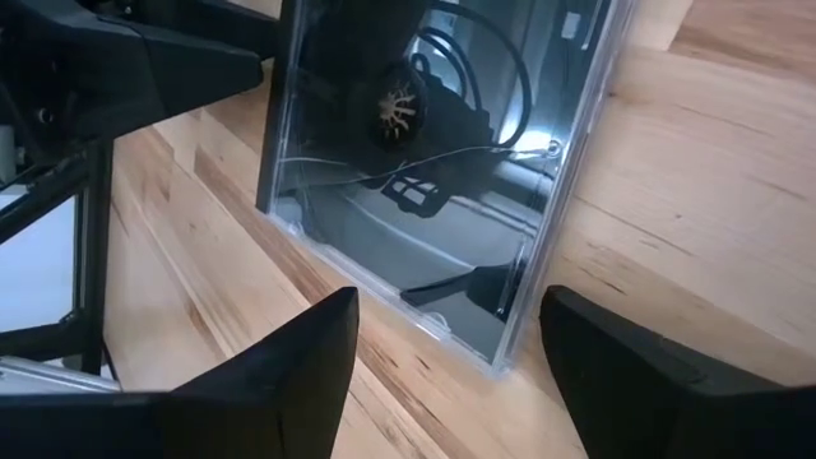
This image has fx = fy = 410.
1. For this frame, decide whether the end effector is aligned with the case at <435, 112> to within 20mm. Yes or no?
no
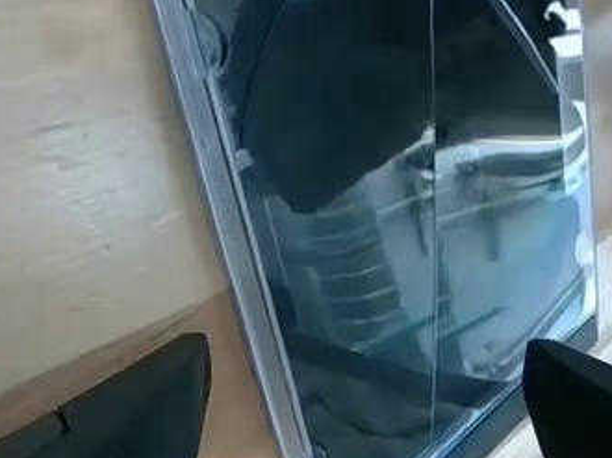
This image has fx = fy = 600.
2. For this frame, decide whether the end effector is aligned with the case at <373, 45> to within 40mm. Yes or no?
no
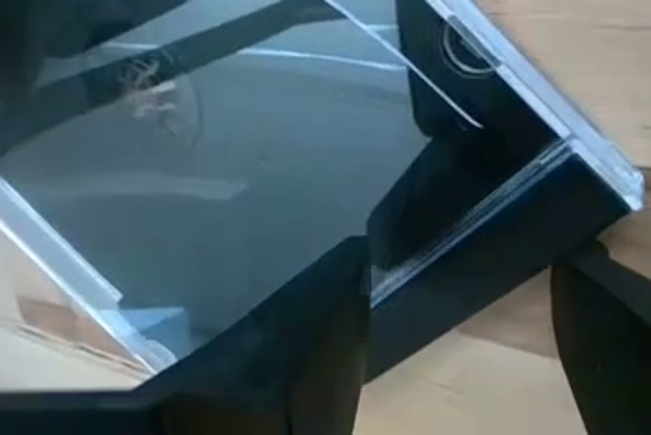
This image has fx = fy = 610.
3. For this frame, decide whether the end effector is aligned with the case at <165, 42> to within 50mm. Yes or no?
no
